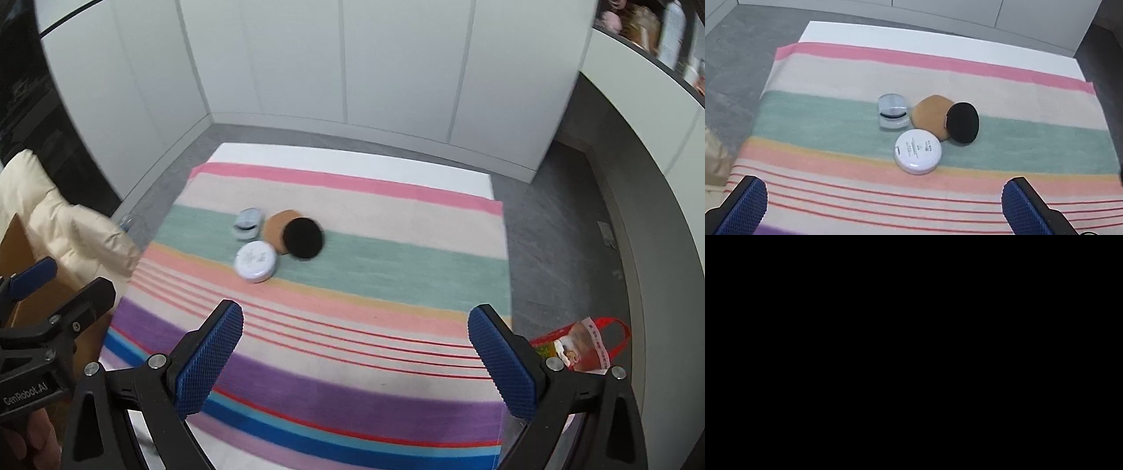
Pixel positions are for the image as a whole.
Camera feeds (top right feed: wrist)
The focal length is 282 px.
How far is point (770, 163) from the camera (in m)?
0.321
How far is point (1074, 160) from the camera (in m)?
0.333
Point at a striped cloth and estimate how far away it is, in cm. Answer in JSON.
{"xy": [930, 229], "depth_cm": 28.0}
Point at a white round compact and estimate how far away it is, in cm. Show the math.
Position in the image: (917, 151)
Edge pixels: (895, 142), (939, 161)
Size in pixels = √((939 − 895)² + (161 − 142)²) = 48 px
True size ≈ 5.7 cm
Distance = focal length × true size / size in pixels = 282 × 5.7 / 48 = 33.5 cm
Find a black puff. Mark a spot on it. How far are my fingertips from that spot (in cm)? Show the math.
Where the fingertips would meet: at (882, 171), depth ≈ 13.1 cm
Black puff: at (961, 122), depth ≈ 34.2 cm
Forward = object depth − fingertip depth = 34.2 − 13.1 = 21.1 cm
Right of the fingertips ≈ 9.9 cm
Down from the fingertips ≈ -0.5 cm
Total distance = √(forward² + right² + down²) = √(21.1² + 9.9² + (-0.5)²) = 23.3 cm
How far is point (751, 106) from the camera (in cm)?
95.6
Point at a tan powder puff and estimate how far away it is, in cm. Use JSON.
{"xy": [930, 111], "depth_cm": 36.4}
